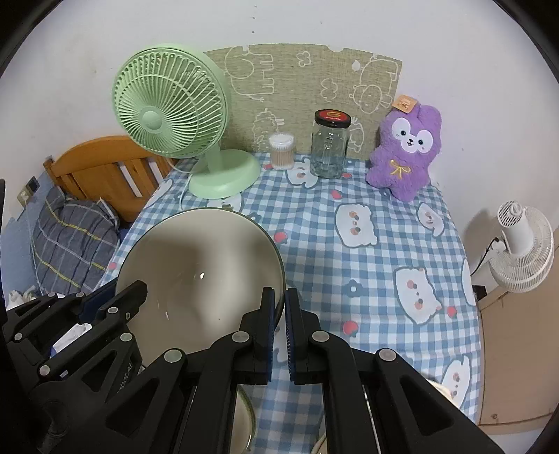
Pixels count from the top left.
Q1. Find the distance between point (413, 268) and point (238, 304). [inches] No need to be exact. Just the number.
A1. 12

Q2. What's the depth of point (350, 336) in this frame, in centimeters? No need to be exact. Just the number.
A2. 26

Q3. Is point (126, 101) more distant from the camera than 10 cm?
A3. Yes.

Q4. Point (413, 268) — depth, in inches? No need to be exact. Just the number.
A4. 12

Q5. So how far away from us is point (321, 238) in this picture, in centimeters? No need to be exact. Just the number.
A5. 36

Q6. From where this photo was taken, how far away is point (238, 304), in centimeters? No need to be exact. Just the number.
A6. 17

